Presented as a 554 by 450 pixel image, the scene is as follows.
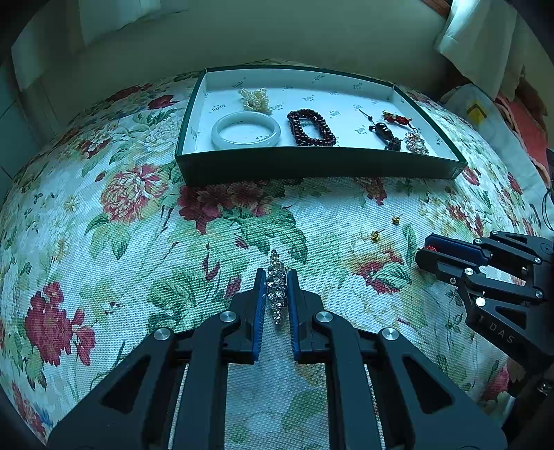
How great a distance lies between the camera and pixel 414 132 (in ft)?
0.85

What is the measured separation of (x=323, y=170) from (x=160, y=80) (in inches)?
17.33

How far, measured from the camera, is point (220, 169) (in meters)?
0.16

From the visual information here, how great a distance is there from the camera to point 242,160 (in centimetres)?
15.2

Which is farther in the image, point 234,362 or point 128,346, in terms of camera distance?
point 128,346

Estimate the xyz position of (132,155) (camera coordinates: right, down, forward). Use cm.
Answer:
(-15.7, -7.5, 18.6)

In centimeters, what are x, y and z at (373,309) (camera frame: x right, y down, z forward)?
(6.7, 6.0, 12.8)

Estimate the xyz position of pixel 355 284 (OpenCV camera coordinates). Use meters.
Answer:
(0.055, 0.042, 0.138)

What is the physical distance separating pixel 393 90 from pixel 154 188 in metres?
0.41

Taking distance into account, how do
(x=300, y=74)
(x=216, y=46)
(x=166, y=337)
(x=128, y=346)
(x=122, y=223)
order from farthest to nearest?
(x=216, y=46), (x=300, y=74), (x=122, y=223), (x=128, y=346), (x=166, y=337)

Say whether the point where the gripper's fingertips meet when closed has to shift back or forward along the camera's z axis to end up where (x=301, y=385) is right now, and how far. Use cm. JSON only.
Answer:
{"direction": "back", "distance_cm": 3.0}

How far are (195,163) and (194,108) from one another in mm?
101

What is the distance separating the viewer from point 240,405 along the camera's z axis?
90 millimetres

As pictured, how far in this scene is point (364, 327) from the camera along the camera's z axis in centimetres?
12.2

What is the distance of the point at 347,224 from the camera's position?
163 millimetres

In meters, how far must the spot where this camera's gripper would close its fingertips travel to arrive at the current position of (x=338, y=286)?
0.04

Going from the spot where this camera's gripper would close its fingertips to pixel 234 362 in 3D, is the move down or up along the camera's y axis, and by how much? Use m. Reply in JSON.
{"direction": "down", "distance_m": 0.018}

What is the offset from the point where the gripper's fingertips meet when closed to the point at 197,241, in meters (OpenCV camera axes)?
(-0.056, -0.022, 0.013)

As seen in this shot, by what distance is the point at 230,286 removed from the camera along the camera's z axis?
0.427 ft

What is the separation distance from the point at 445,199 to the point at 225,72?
1.131 ft

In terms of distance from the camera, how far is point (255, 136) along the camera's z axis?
0.21 meters

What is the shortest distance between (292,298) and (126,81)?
0.58m

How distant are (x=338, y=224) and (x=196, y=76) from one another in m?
0.42

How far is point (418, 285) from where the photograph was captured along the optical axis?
0.457 feet

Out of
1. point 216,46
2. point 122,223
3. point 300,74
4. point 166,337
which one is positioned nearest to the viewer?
point 166,337

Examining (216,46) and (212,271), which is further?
(216,46)

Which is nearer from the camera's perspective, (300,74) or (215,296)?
(215,296)
